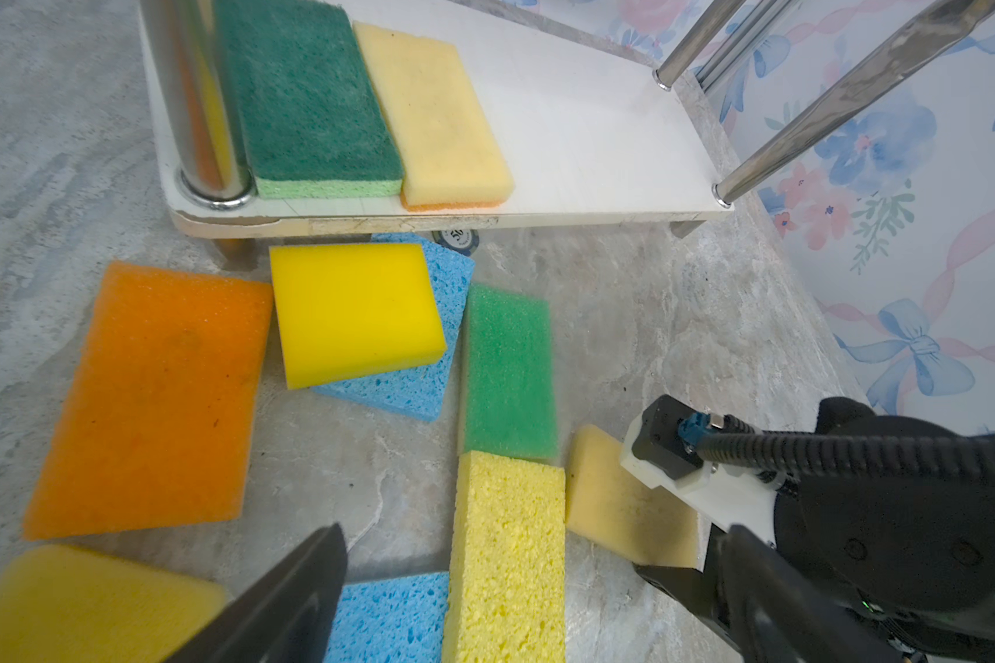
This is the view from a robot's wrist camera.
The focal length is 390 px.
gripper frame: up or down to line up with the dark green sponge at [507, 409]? down
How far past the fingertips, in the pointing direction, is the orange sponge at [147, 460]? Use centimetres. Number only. 6.9
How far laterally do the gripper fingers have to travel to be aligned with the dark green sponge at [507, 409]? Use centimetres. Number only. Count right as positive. -1.4
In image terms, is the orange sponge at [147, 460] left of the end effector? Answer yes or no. yes
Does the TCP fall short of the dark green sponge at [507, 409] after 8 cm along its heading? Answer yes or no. yes
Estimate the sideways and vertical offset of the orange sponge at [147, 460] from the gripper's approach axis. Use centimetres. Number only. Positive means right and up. [-16.8, -4.0]
